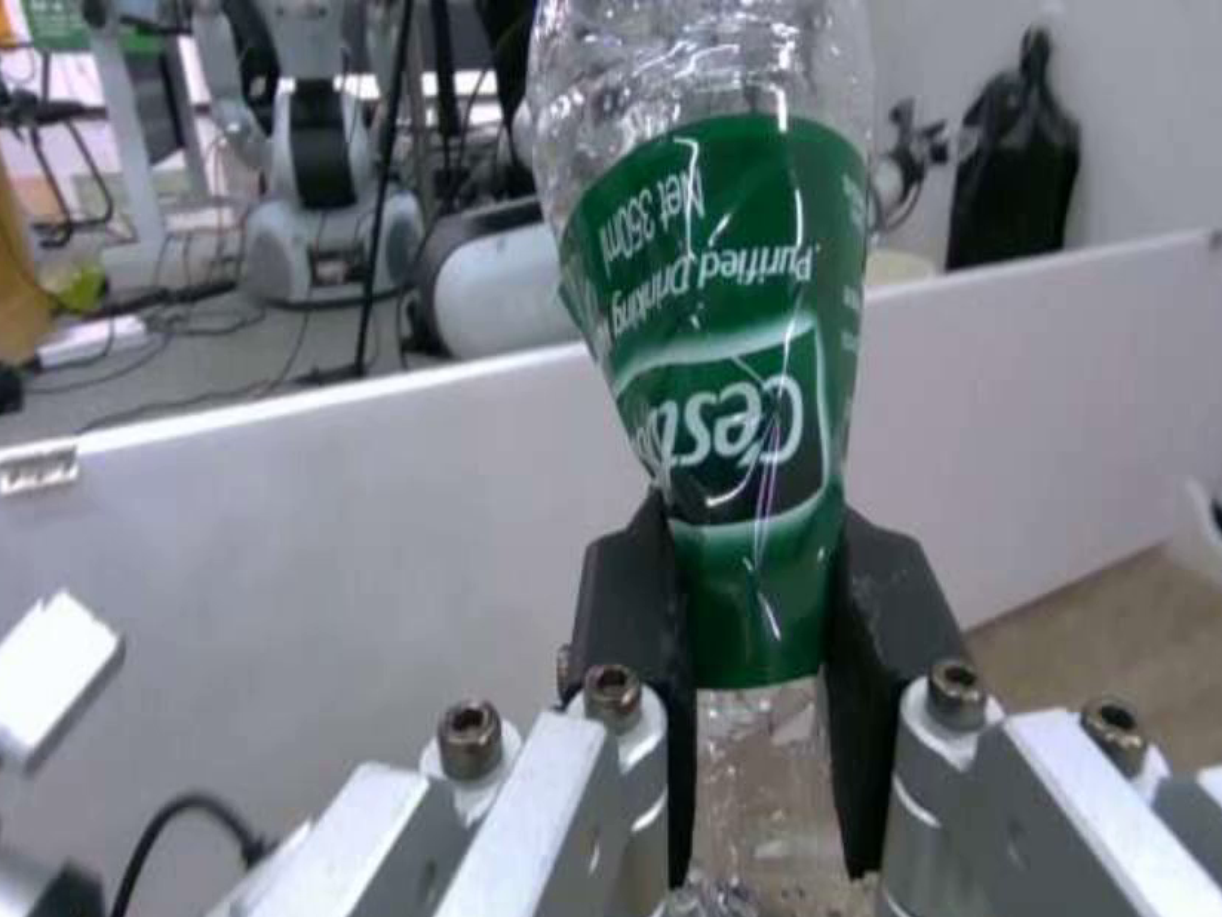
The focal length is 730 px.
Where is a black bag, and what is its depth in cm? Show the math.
Position in the image: (1018, 172)
Edge pixels: (977, 146), (1078, 160)
Apparent size = √((1078 - 977)² + (160 - 146)²) = 102 px
Real size ≈ 20.2 cm
Distance = focal length × real size / apparent size = 730 × 20.2 / 102 = 144.6 cm
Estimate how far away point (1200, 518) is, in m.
1.196
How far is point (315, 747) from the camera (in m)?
0.659
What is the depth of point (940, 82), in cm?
169.2
